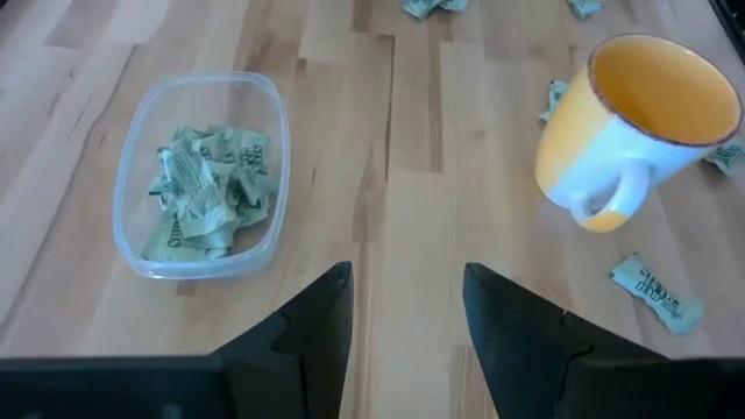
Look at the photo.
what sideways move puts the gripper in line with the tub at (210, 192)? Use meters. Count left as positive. 0.110
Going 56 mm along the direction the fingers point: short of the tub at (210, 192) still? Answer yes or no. yes
